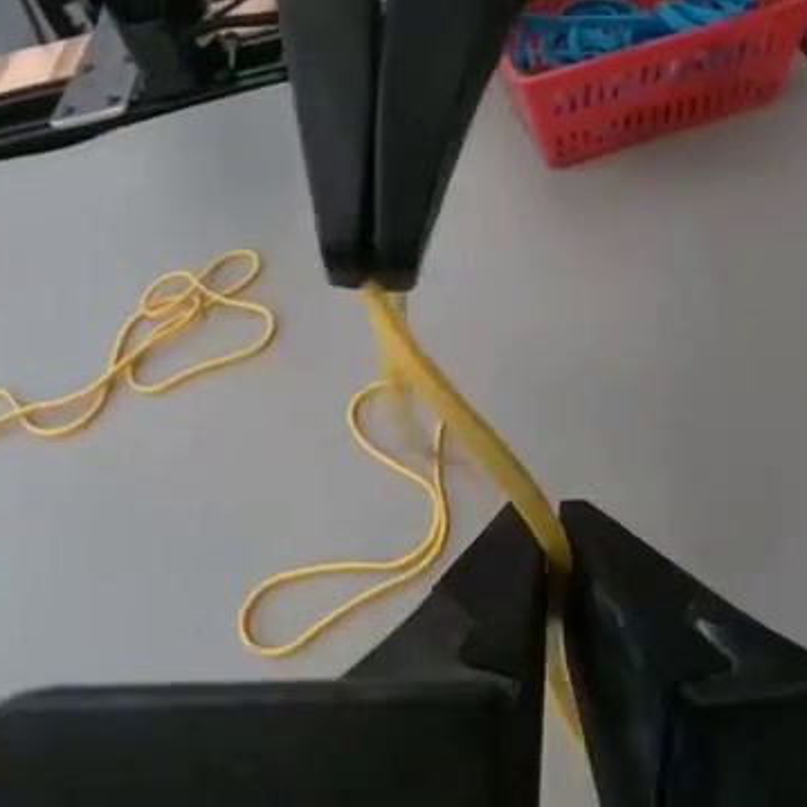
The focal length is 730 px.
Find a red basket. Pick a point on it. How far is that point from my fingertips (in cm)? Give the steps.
Where the fingertips would meet: pixel (551, 537), depth ≈ 11.0 cm
Red basket: pixel (653, 88), depth ≈ 34.3 cm
Forward = object depth − fingertip depth = 34.3 − 11.0 = 23.3 cm
Right of the fingertips ≈ 7.0 cm
Down from the fingertips ≈ -17.1 cm
Straight-line distance = √(forward² + right² + down²) = √(23.3² + 7.0² + (-17.1)²) = 29.7 cm
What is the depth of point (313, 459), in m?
0.288
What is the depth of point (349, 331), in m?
0.327
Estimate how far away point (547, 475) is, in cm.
26.5
